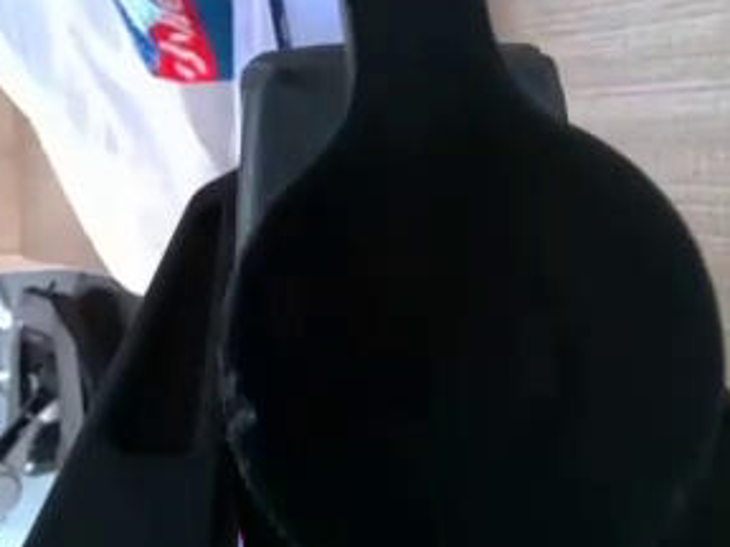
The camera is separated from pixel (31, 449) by 2066mm.
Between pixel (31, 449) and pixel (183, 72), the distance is 1835mm.
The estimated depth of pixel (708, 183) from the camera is 360mm.
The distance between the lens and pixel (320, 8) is 436mm.
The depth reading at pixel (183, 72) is 487mm.
